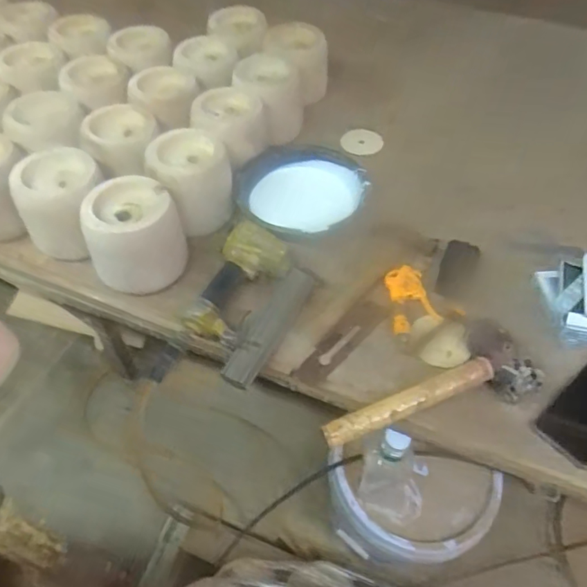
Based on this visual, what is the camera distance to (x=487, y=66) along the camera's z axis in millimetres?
1272

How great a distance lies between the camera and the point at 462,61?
1.31 m

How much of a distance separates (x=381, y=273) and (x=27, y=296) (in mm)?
897

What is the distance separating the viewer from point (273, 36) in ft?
3.24

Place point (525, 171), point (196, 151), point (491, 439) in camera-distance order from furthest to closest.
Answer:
point (525, 171) > point (196, 151) > point (491, 439)

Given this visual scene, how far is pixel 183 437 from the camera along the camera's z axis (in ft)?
4.11

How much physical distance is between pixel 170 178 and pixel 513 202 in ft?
1.93

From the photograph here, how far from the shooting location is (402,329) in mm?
689

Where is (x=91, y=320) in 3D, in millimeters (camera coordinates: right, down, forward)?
(-486, 64, 1179)

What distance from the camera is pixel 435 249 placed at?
0.78 meters

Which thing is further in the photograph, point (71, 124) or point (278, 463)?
point (278, 463)

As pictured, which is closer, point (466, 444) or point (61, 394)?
point (466, 444)

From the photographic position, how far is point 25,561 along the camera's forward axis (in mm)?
1073

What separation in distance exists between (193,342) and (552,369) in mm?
490

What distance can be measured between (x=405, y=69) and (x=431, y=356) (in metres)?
1.02

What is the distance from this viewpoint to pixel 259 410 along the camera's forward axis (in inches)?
50.47

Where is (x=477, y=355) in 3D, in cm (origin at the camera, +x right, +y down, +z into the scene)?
(23.9, 8.0, 63.5)

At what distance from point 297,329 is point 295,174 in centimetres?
30.4

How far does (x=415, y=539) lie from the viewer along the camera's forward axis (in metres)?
0.81

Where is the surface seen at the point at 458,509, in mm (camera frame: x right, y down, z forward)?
(283, 370, 841)

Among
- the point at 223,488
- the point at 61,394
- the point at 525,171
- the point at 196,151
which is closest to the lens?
the point at 196,151

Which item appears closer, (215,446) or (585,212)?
(585,212)

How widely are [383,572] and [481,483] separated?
37.4 centimetres
